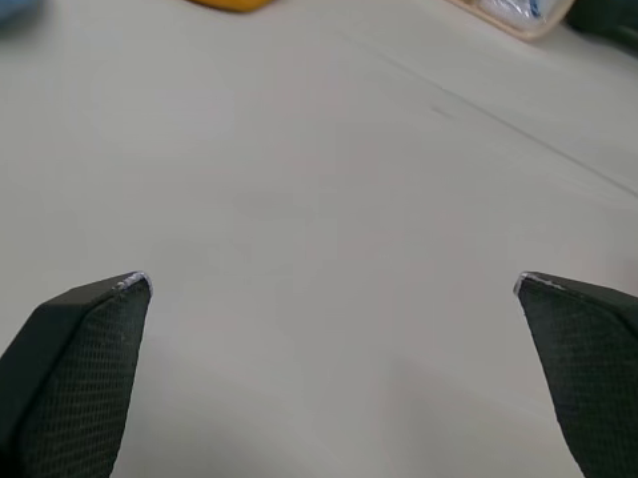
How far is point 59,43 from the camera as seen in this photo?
0.616 feet

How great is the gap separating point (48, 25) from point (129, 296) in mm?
156

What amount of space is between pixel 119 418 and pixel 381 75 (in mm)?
214

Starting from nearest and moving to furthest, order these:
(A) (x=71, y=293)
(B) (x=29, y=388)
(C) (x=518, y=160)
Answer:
1. (B) (x=29, y=388)
2. (A) (x=71, y=293)
3. (C) (x=518, y=160)

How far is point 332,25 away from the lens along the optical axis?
27.3 cm

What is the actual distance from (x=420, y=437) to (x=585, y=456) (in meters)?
0.049

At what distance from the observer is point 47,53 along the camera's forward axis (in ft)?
0.595

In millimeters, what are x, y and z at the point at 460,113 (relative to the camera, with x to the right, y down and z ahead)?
(69, -61, 257)

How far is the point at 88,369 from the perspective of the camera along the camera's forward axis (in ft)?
0.231

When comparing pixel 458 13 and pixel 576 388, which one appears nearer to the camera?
pixel 576 388

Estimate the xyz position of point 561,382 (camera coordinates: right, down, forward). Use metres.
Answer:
(0.041, 0.024, 0.089)

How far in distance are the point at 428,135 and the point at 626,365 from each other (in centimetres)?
17.4

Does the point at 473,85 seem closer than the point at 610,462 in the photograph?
No

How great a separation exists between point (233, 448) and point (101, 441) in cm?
3.8

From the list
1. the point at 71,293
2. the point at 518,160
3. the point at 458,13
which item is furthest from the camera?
the point at 458,13

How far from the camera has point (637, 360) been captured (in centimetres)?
6.9

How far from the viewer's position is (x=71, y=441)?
0.065 m

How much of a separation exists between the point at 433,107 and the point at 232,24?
10.3 cm

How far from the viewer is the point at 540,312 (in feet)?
0.313

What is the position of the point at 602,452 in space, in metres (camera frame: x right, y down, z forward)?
(0.041, 0.031, 0.077)

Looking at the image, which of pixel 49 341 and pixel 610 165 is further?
pixel 610 165

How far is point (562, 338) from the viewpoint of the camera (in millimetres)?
88

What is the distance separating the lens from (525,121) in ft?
0.904
